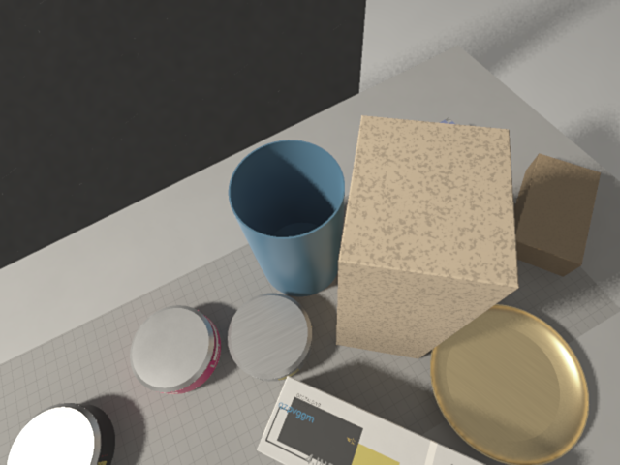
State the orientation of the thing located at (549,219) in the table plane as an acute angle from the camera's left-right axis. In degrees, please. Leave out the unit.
64
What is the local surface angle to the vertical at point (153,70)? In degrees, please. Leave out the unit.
0
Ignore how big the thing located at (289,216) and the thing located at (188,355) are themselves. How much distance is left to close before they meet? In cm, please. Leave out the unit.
7
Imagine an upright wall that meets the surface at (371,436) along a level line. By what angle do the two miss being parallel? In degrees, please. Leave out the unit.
90
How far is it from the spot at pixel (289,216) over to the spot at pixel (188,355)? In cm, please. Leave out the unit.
18
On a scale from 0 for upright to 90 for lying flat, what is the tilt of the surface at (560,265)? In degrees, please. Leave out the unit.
0
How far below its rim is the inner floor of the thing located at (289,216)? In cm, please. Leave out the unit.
15
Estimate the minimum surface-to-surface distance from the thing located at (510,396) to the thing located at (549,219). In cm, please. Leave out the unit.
6
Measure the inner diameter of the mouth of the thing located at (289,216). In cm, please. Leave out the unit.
9
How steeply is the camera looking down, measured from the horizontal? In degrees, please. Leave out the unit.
64
